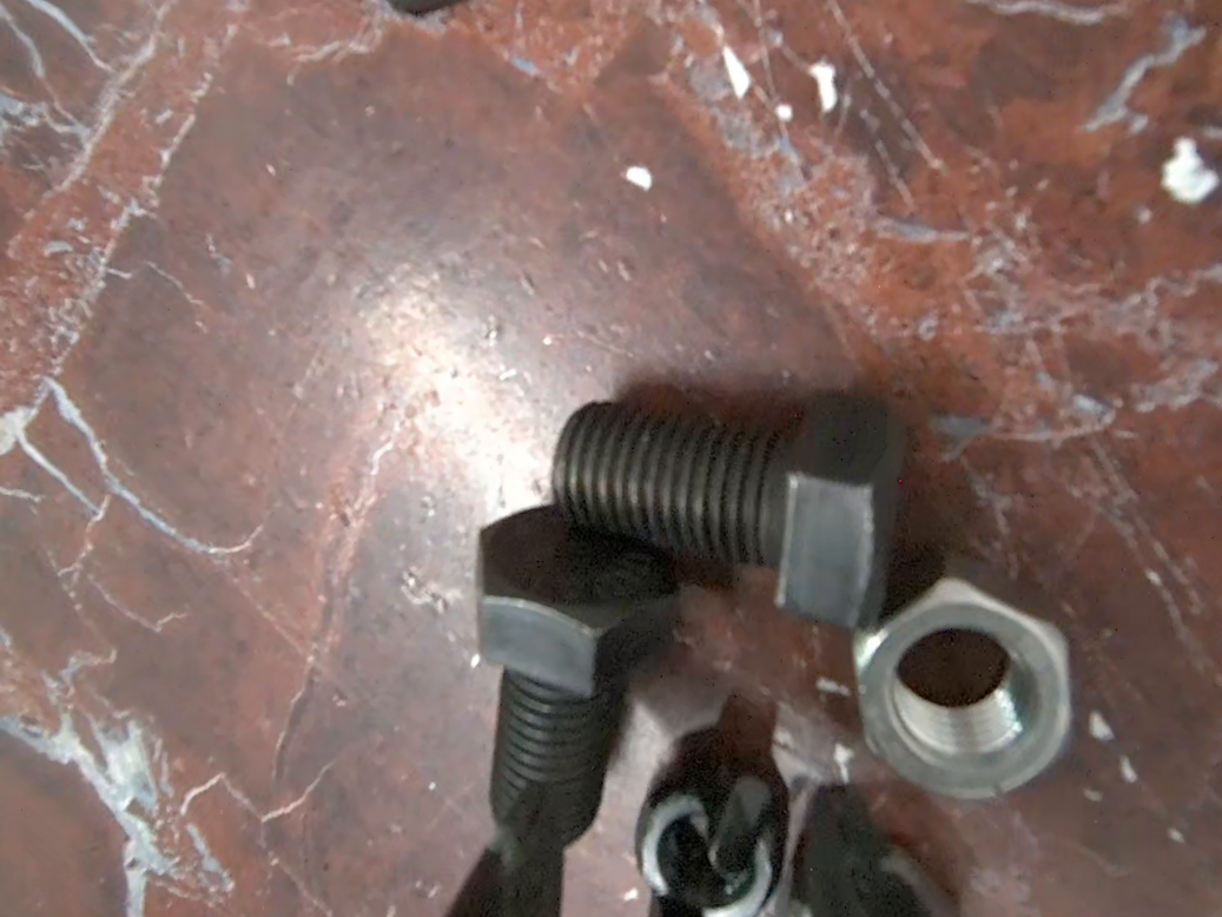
Determine the physical width of the silver nut @ (983,747). Give it in cm.
Answer:
2.4 cm
